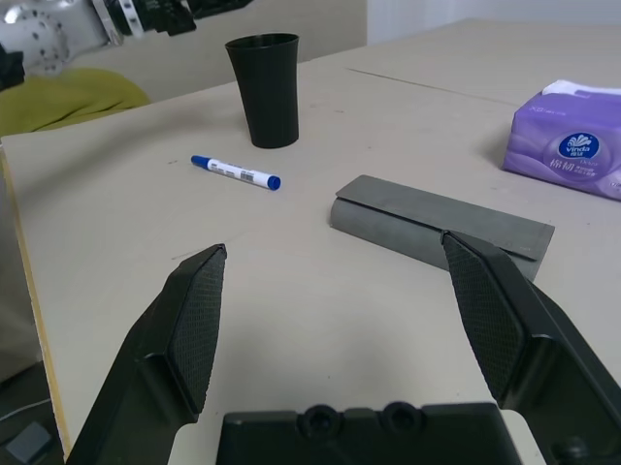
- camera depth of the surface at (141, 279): 0.298 m
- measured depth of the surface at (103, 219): 0.375 m
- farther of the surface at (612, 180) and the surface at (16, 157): the surface at (16, 157)
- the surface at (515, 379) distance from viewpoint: 0.084 m
